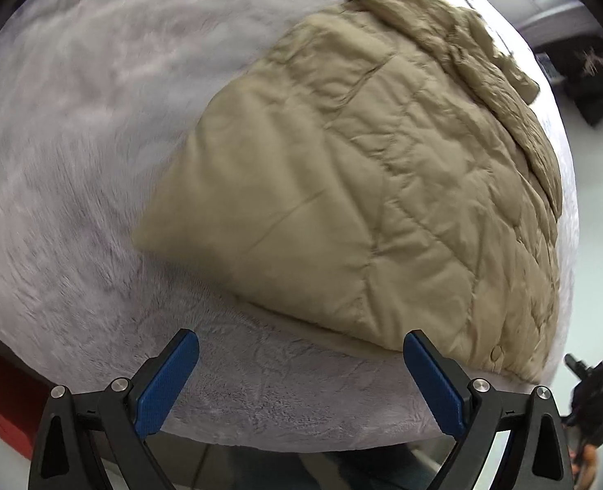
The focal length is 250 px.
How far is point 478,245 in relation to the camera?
16.1 cm

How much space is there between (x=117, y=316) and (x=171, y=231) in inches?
2.54

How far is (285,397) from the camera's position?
0.134 metres

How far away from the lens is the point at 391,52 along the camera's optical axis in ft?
0.567

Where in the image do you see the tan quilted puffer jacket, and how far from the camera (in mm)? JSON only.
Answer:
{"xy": [380, 209], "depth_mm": 132}

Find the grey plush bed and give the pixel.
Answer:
[72,184]

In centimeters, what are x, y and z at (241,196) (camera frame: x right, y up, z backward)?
(-2.6, 2.2, -10.9)

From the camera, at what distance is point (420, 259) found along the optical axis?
137 mm

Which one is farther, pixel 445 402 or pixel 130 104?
pixel 130 104

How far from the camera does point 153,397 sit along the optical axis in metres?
0.061

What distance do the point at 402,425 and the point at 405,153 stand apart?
21.0 centimetres

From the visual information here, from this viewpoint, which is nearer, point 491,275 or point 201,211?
point 201,211

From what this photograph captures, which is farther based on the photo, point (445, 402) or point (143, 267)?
point (143, 267)

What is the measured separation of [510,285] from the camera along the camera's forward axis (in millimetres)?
173

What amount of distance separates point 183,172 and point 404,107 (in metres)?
0.156

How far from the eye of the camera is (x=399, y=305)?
13.0 cm

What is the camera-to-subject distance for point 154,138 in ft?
0.424

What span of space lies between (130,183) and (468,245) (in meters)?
0.228

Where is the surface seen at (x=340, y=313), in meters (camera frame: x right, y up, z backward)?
(0.020, -0.033, -0.121)
